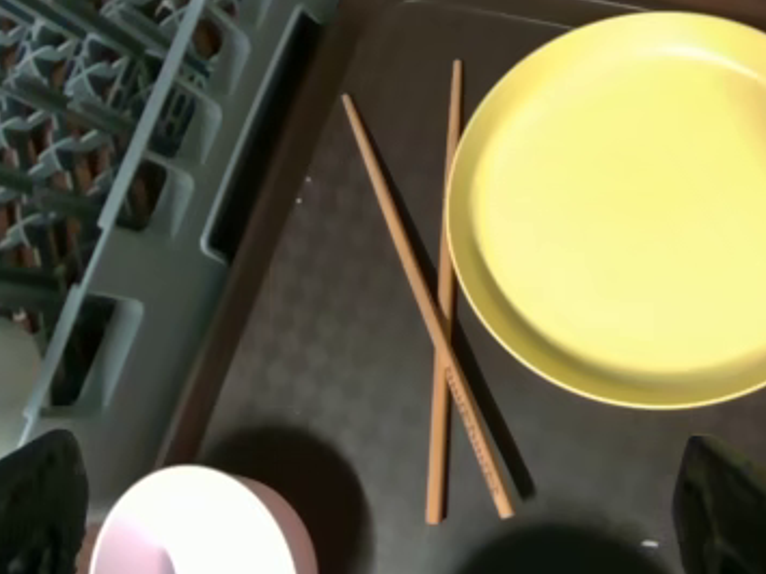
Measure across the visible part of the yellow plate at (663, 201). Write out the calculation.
Real size ≈ 18.3 cm
Edge pixels: (663, 14), (663, 406)
Size in pixels = 406 - 14 = 392 px
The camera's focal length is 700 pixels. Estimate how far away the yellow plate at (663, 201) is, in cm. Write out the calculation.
Depth = focal length * real size / size in pixels = 700 * 18.3 / 392 = 32.7 cm
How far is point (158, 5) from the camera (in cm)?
45.6
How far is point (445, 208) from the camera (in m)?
0.351
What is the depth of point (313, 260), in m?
0.392
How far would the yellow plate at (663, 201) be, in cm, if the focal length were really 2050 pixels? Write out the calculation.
Depth = focal length * real size / size in pixels = 2050 * 18.3 / 392 = 95.7 cm
